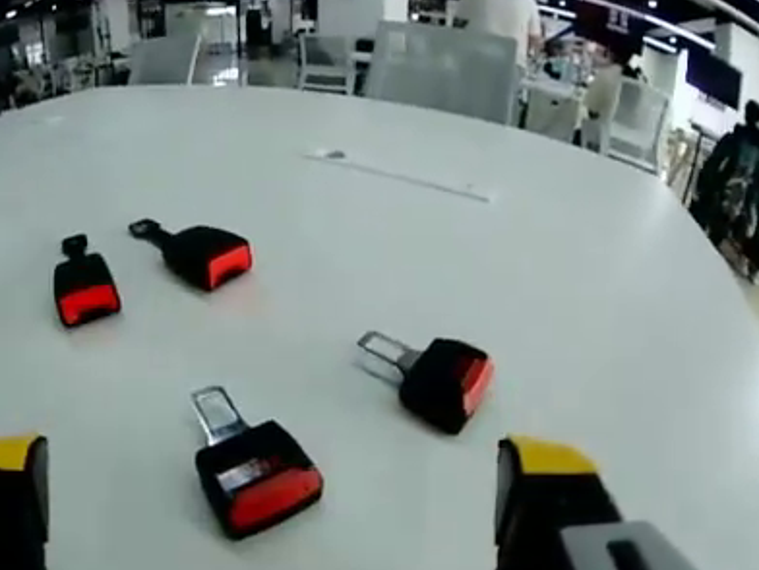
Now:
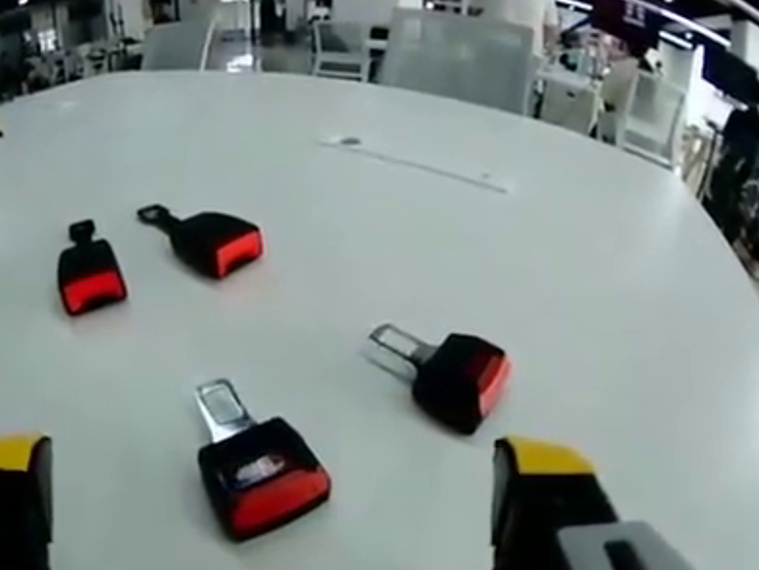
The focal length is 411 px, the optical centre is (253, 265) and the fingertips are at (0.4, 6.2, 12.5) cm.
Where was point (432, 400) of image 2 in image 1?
[419, 402]
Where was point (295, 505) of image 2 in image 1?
[289, 503]
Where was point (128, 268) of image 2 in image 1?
[122, 281]
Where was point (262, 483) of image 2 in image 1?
[257, 483]
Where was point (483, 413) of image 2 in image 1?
[467, 414]
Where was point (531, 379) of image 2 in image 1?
[514, 380]
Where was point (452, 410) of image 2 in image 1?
[437, 411]
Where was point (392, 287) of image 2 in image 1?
[378, 296]
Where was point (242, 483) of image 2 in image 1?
[238, 483]
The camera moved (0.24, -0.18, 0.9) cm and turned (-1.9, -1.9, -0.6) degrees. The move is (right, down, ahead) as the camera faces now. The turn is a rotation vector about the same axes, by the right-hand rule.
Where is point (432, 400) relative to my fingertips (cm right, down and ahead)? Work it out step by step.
Same point in image 1: (419, 402)
Lens distortion: too large to triangulate
Depth ≈ 19.8 cm
Right of the camera ≈ 9.7 cm
Down from the camera ≈ 7.2 cm
Offset = (right, down, depth) − fingertips = (9.7, 7.2, 19.8) − (0.4, 6.2, 12.5) = (9.3, 1.0, 7.3) cm
Between the fingers? no
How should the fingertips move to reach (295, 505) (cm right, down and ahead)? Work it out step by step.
Same point in image 1: (289, 503)
Lens distortion: large, but it mostly cancels out here
Corrected for the turn = (289, 503) rotated by (1.9, 1.9, 0.6) degrees = (300, 486)
Shift in y = 486 − 505 = -19 px
Pixels from centre = 486 − 265 = 221 px
Depth = (focal length × move down − pixels from centre × move ahead) / shift = (411 × (-0.18) − 221 × 0.9) / (-19) = (-73.98 − 198.9) / (-19) = -272.88 / (-19) = 14.4 cm
Right of the camera ≈ 1.7 cm
Down from the camera ≈ 9.6 cm
Offset = (right, down, depth) − fingertips = (1.7, 9.6, 14.4) − (0.4, 6.2, 12.5) = (1.3, 3.4, 1.9) cm
Between the fingers? no
